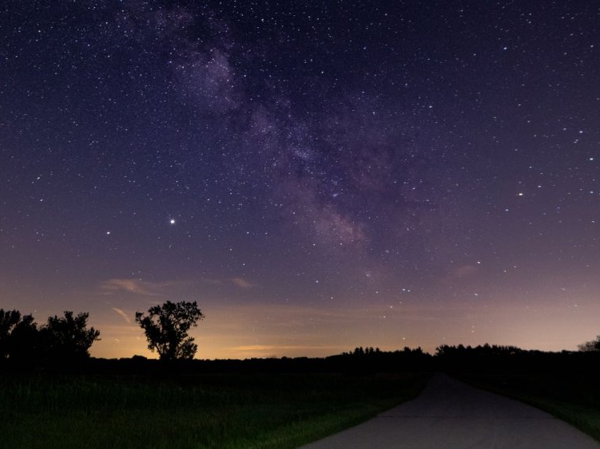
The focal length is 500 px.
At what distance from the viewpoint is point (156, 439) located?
12.2 metres

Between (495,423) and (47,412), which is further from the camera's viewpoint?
(47,412)

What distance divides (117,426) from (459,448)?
32.1ft

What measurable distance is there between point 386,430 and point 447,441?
2.17 metres

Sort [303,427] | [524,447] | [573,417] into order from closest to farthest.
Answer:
[524,447]
[303,427]
[573,417]

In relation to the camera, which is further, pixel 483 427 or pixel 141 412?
pixel 141 412

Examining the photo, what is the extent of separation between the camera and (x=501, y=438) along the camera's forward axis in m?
11.8

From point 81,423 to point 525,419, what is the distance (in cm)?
1390

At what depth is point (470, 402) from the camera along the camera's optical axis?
74.7 feet

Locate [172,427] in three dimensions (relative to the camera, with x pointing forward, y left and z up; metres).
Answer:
(14.19, 3.64, -5.82)

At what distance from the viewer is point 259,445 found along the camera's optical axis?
35.1 ft

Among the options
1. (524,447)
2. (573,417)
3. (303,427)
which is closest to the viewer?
(524,447)

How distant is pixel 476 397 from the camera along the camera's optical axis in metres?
26.3

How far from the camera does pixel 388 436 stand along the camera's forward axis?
39.0ft

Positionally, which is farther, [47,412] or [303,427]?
[47,412]

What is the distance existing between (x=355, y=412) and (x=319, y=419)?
2.59 meters

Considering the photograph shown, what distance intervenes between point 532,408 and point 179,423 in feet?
46.0

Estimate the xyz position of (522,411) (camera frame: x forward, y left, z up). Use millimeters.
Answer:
(18770, -8501, -7133)

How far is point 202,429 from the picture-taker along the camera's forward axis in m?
13.7

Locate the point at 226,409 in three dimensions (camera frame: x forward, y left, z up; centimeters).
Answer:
(1977, 292, -739)

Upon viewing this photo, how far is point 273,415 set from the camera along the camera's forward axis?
55.6 feet

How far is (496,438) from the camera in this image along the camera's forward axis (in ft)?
38.6

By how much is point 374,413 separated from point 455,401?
7845 mm
